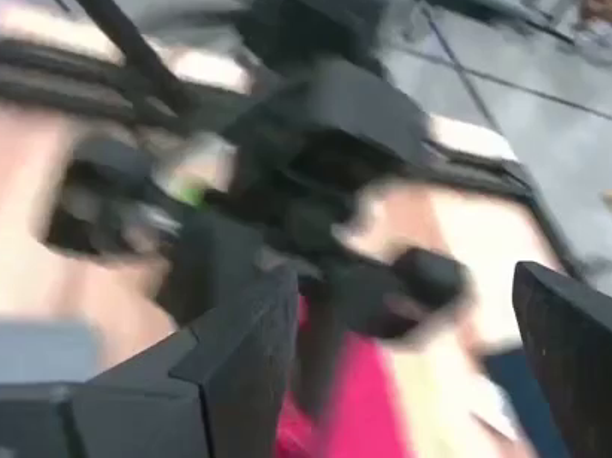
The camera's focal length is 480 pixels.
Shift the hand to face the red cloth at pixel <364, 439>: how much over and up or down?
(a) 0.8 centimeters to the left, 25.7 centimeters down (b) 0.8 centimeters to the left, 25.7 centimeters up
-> (a)
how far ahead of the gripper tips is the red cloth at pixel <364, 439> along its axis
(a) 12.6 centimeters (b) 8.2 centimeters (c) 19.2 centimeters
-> (c)
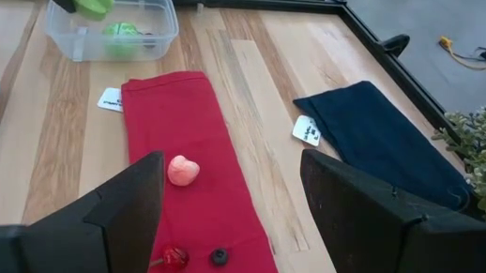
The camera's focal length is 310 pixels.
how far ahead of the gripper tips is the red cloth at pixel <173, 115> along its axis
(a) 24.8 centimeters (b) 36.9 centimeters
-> (a)
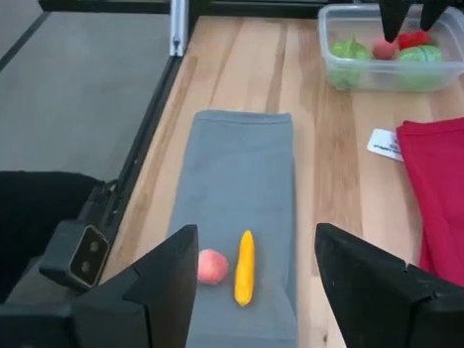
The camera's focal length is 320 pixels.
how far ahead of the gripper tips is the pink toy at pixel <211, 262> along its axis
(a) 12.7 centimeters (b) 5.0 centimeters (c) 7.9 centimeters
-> (a)
